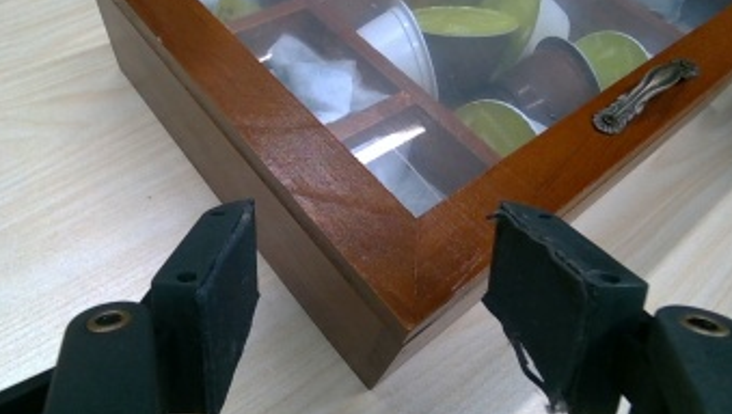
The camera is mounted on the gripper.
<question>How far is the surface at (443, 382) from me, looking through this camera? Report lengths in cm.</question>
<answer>16.4</answer>
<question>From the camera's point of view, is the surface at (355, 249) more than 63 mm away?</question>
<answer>Yes</answer>
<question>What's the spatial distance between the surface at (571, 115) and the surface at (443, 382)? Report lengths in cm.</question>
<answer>10.1</answer>
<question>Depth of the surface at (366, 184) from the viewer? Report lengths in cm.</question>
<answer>13.2</answer>
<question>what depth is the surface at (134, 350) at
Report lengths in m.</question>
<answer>0.060</answer>
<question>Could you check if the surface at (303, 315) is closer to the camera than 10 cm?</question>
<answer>No</answer>
